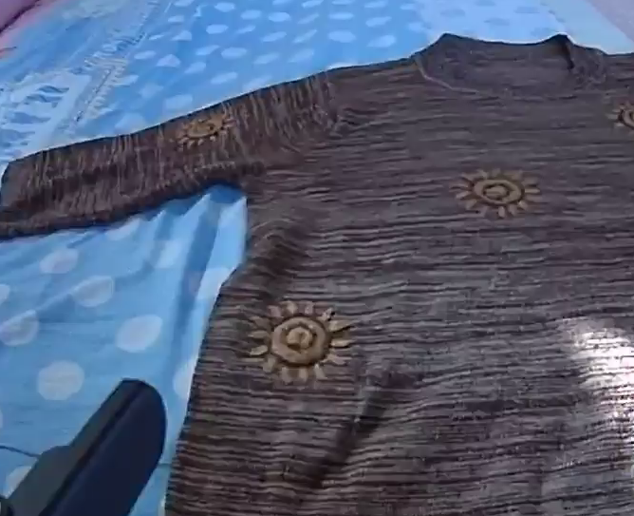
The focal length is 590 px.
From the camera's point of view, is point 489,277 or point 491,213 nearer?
point 489,277

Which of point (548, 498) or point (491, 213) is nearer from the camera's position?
point (548, 498)

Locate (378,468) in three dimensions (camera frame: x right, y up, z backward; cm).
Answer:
(2.4, -9.0, -23.7)

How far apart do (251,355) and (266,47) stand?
1.493 ft

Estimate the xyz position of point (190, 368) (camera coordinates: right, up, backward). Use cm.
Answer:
(-6.8, -5.8, -30.1)

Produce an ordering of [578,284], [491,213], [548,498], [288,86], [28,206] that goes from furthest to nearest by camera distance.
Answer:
[288,86], [28,206], [491,213], [578,284], [548,498]

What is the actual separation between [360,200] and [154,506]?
0.227 metres

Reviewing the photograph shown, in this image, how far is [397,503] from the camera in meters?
0.226

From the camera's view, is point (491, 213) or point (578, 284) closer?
point (578, 284)

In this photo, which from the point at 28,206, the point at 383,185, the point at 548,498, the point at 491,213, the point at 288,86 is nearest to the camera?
the point at 548,498

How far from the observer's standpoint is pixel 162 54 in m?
0.692

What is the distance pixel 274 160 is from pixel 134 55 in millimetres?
397

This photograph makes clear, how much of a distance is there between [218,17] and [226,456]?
0.672 m

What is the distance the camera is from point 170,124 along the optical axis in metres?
0.535

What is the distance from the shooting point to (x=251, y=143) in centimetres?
46.6

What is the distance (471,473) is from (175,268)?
8.80 inches

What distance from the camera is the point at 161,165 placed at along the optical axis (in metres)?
0.473

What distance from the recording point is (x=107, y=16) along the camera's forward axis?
90.0cm

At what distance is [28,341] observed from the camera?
1.089 feet

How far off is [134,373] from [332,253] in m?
0.133

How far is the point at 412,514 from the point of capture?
0.726 ft

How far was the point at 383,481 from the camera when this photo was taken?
0.233m

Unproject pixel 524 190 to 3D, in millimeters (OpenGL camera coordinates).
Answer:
(132, 43, -353)
